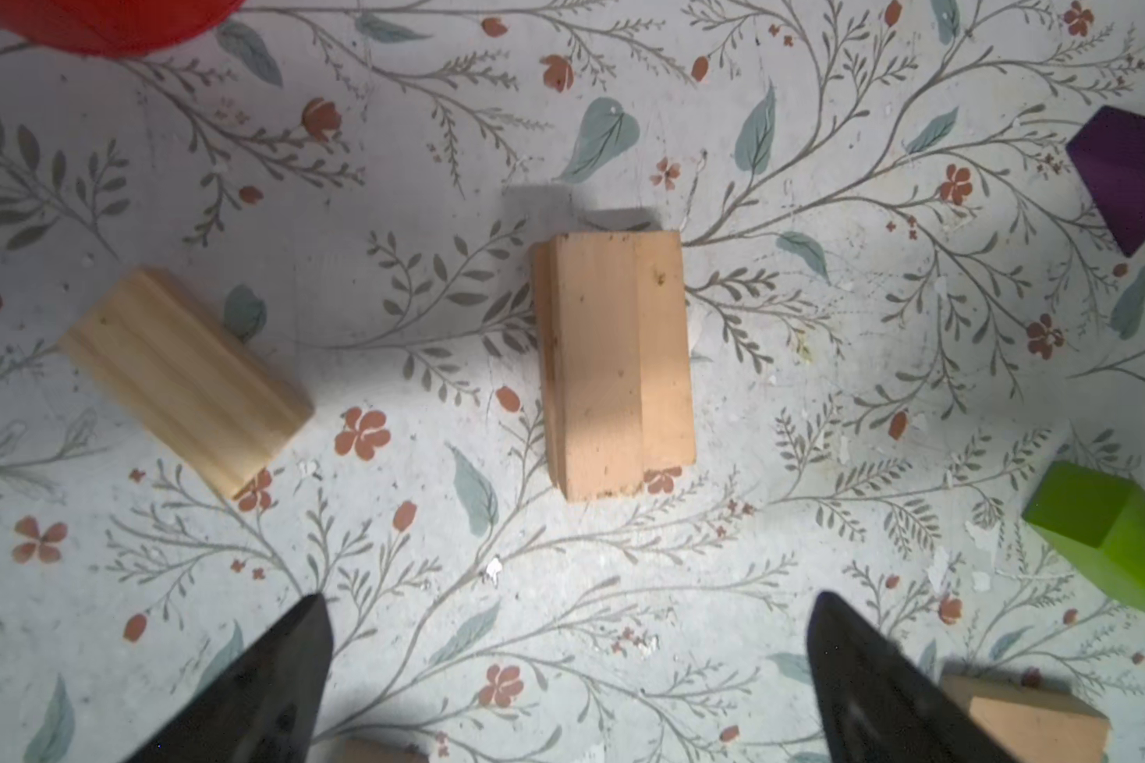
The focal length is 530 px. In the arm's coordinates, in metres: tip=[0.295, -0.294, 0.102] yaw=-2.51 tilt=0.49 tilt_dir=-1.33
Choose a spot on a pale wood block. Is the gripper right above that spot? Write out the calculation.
Pale wood block: at (154, 348)
Going straight down, the gripper lands at: (511, 478)
Error right in the picture ≈ -0.101 m
Error up in the picture ≈ 0.044 m
Picture right, in the arm's axes = (cos(yaw), sin(yaw)) = (cos(-2.51), sin(-2.51)) = (-0.807, -0.590)
Picture up, in the arm's axes = (-sin(yaw), cos(yaw)) = (0.590, -0.807)
Move = error right * picture right + error up * picture up = -0.101 * (-0.807, -0.590) + 0.044 * (0.590, -0.807) = (0.107, 0.024) m
New position = tip + move = (0.295, -0.294) + (0.107, 0.024) = (0.402, -0.270) m
Distance to move = sqrt(0.107^2 + 0.024^2) = 0.110 m
Lined up (within 0.02 m)? 0.110 >= 0.02, so no
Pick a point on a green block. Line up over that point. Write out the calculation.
Green block: at (1100, 520)
Going straight down, the gripper lands at: (511, 478)
Error right in the picture ≈ 0.227 m
Error up in the picture ≈ -0.023 m
Picture right, in the arm's axes = (cos(yaw), sin(yaw)) = (cos(-2.51), sin(-2.51)) = (-0.807, -0.590)
Picture up, in the arm's axes = (-sin(yaw), cos(yaw)) = (0.590, -0.807)
Move = error right * picture right + error up * picture up = 0.227 * (-0.807, -0.590) + (-0.023) * (0.590, -0.807) = (-0.197, -0.115) m
New position = tip + move = (0.295, -0.294) + (-0.197, -0.115) = (0.098, -0.409) m
Distance to move = sqrt((-0.197)^2 + (-0.115)^2) = 0.228 m
Already lined up (within 0.02 m)? 0.228 >= 0.02, so no
